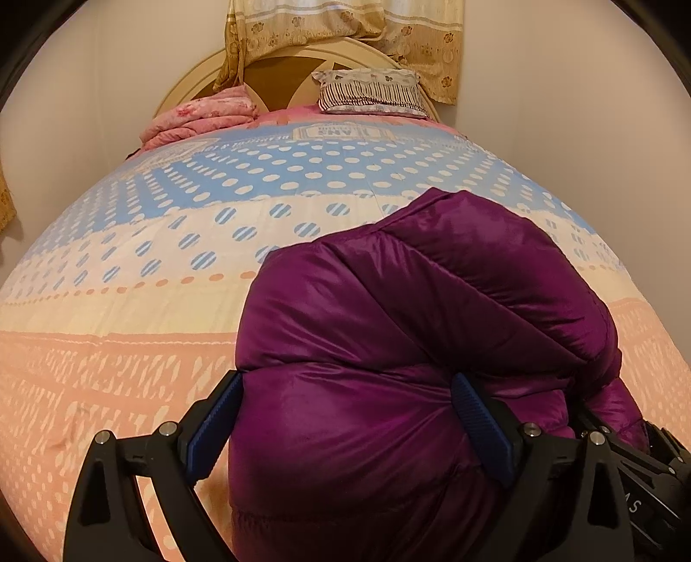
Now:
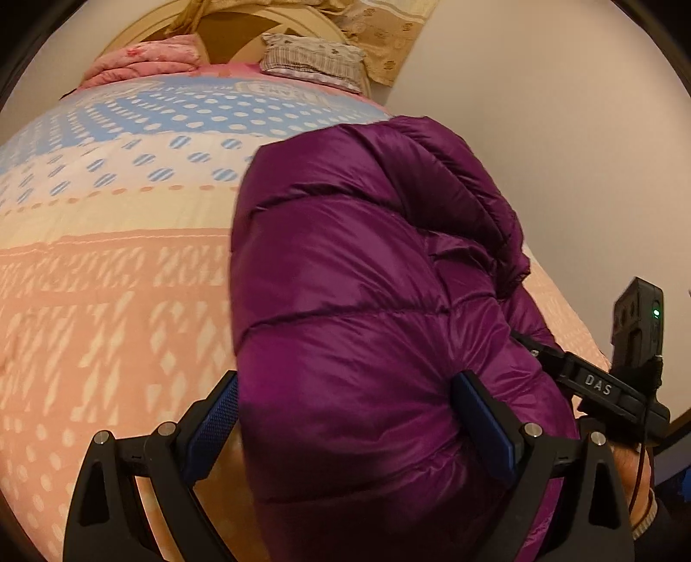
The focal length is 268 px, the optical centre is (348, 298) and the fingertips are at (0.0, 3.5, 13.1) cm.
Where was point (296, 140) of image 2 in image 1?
[283, 263]
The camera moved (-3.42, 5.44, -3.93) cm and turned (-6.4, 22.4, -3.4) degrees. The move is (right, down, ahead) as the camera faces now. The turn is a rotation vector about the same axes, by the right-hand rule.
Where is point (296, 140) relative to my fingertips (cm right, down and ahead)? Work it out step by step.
Match in image 1: (283, 263)
Lens distortion: noticeable, but triangulation still works here
Without the rotation = (283, 263) rotated by (6.4, -22.4, 3.4) degrees = (153, 213)
Shift in x = 153 - 296 = -143 px
Pixels from centre = 153 - 348 = -195 px
Depth = (focal length * move right - pixels from centre * move ahead) / shift = (268 * (-3.42) - (-195) * (-3.93)) / (-143) = (-916.56 - 766.35) / (-143) = -1682.91 / (-143) = 11.8 cm
Right of the camera ≈ -2.6 cm
Down from the camera ≈ -8.2 cm
Offset = (right, down, depth) - fingertips = (-2.6, -8.2, 11.8) - (0.0, 3.5, 13.1) = (-2.6, -11.7, -1.3) cm
Between the fingers? no
